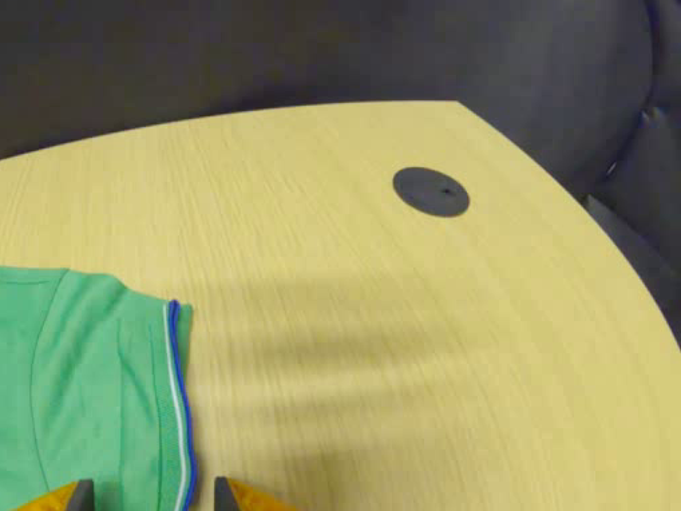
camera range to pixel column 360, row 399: 0.173 m
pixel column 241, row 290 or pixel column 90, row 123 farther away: Pixel column 90, row 123
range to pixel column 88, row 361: 0.163 m
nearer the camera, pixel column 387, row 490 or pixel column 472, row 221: Pixel column 387, row 490
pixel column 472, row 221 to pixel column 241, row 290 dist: 0.162 m
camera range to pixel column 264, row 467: 0.144 m
